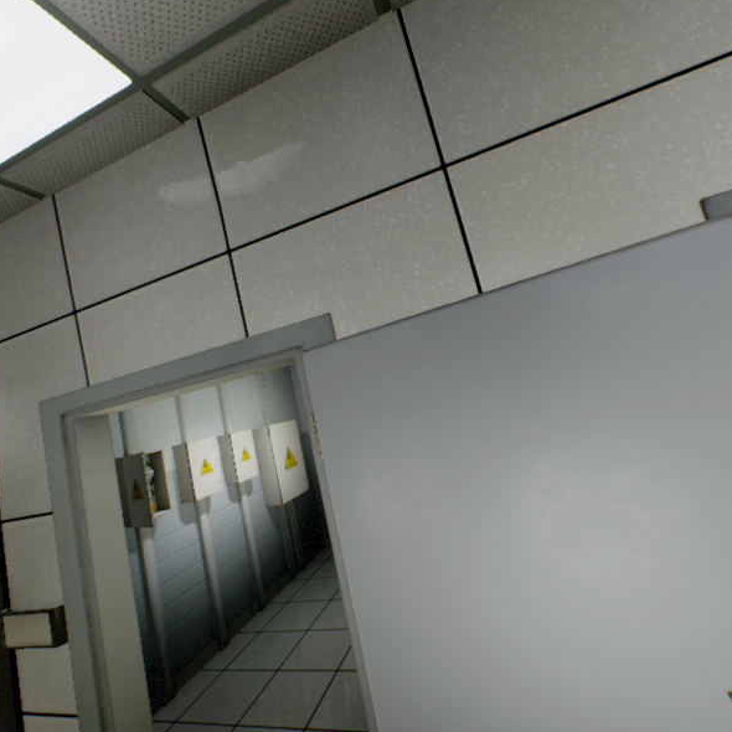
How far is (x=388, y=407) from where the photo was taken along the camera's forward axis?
1.36 meters

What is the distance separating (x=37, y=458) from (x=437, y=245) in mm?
2350

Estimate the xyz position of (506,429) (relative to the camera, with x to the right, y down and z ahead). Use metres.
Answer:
(0.42, 0.19, 1.18)

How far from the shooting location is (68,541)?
201 centimetres

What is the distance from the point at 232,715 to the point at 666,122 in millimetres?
3853

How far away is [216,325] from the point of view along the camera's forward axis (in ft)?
5.87

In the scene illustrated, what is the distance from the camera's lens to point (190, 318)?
1.84m

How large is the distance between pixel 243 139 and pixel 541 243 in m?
1.36

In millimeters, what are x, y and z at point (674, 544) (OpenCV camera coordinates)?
(765, 441, 1001)

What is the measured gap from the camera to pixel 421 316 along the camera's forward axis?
1.30 meters

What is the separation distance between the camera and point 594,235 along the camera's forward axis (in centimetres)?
131

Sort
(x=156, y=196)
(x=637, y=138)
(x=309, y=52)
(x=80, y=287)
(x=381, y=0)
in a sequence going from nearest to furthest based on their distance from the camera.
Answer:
(x=637, y=138), (x=381, y=0), (x=309, y=52), (x=156, y=196), (x=80, y=287)

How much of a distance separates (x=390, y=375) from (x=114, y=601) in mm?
1930

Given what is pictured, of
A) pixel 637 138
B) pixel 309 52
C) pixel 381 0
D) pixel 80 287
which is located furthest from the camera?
pixel 80 287

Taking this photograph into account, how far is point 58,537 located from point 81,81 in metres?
2.11

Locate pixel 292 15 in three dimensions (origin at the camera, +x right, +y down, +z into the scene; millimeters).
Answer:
(-279, -1325, 1474)

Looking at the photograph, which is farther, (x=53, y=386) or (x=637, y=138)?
(x=53, y=386)

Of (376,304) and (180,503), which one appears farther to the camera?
(180,503)

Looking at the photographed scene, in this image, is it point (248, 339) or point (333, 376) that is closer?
point (333, 376)

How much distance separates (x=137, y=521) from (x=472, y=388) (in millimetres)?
2690

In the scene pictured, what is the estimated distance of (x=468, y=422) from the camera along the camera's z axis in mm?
1235

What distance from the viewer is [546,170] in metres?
1.37

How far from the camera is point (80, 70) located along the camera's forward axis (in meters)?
1.50
